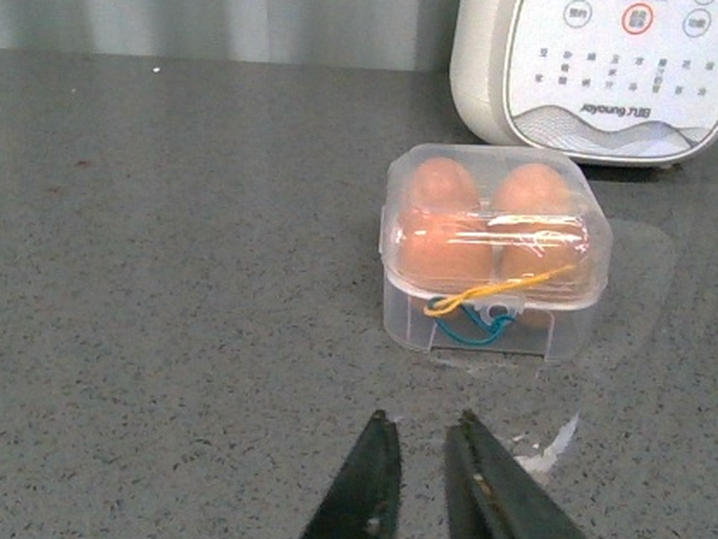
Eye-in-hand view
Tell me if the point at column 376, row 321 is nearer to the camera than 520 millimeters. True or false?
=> true
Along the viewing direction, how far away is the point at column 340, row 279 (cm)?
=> 37.2 centimeters
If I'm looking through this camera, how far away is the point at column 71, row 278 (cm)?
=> 36.1 centimeters
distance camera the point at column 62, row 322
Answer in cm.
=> 32.7 centimeters
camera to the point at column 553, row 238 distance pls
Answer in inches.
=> 11.9 inches
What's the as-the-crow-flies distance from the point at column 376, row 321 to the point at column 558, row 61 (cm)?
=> 23.5 centimeters
